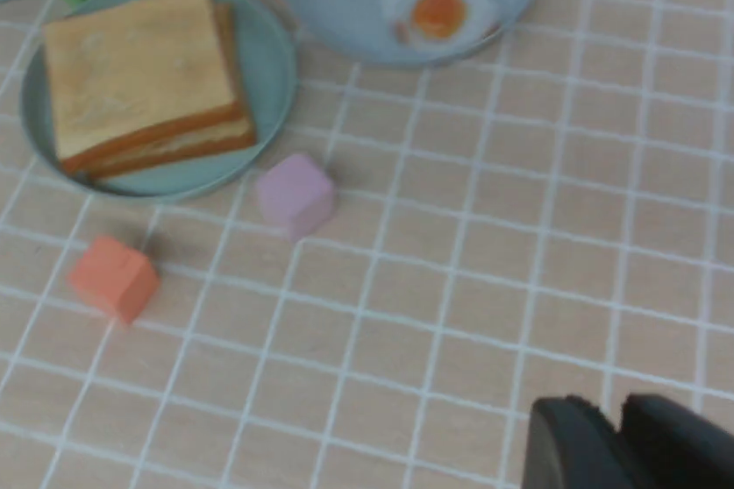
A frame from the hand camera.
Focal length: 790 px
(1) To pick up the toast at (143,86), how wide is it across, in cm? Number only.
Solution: 11.5
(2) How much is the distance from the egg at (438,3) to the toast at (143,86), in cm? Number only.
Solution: 21.7
